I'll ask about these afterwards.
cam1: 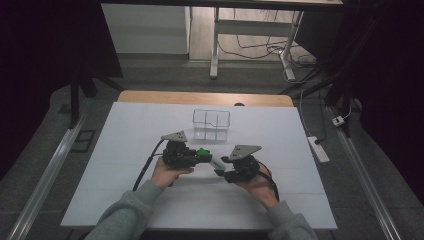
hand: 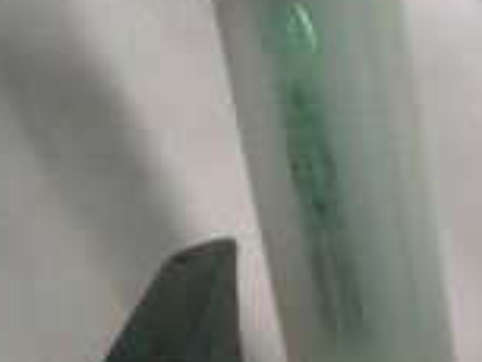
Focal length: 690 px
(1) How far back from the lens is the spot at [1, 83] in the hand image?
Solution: The depth is 0.233 metres.
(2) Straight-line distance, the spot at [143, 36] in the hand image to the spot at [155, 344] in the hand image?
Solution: My estimate is 0.186 metres.
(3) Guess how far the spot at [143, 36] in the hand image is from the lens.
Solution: 0.245 metres, roughly.
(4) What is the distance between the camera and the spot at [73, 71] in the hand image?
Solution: 0.235 metres.
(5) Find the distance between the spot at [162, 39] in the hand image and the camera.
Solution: The spot at [162, 39] in the hand image sits about 0.243 metres away.
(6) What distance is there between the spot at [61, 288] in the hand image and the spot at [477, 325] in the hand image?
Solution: Just about 0.108 metres.
